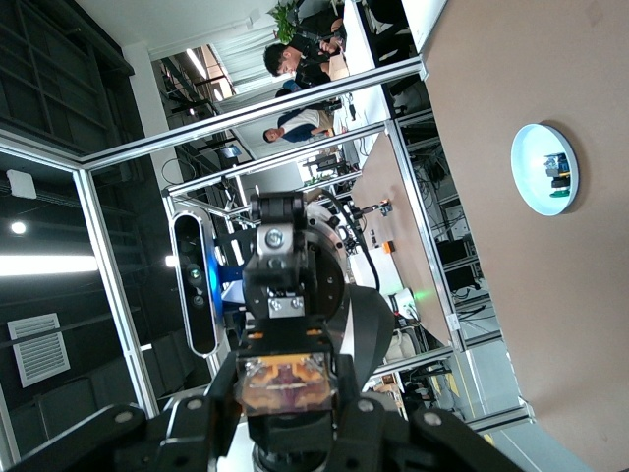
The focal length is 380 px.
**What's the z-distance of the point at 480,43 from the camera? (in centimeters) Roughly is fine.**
86 centimeters

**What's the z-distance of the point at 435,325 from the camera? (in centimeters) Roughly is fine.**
211 centimeters

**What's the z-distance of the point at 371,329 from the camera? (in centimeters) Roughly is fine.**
38 centimeters

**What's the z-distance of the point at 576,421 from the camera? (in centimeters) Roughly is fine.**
91 centimeters

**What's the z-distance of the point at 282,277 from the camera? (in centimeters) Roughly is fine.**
17 centimeters

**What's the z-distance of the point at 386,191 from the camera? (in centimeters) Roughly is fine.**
244 centimeters

